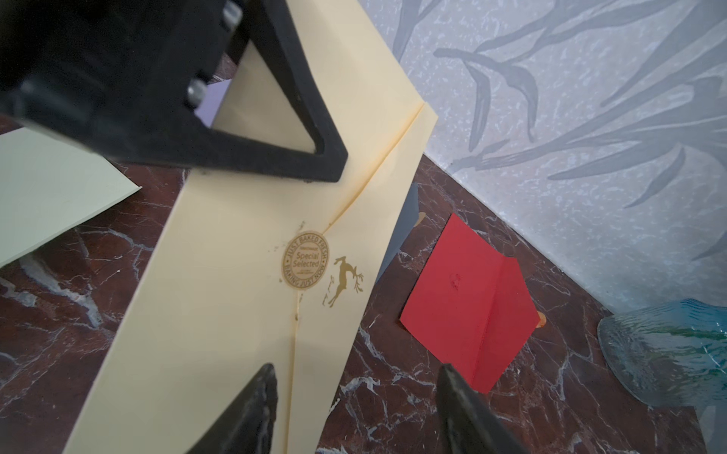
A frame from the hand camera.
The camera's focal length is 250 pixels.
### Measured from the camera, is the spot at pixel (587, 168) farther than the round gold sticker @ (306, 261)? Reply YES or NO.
YES

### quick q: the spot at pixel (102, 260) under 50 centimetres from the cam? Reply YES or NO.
YES

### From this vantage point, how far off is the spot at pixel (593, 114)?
37.4 centimetres.

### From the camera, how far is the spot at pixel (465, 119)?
Approximately 46.1 centimetres.

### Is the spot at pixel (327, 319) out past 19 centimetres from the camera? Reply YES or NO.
NO

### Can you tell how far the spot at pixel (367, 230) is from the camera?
Looks like 14.3 centimetres.

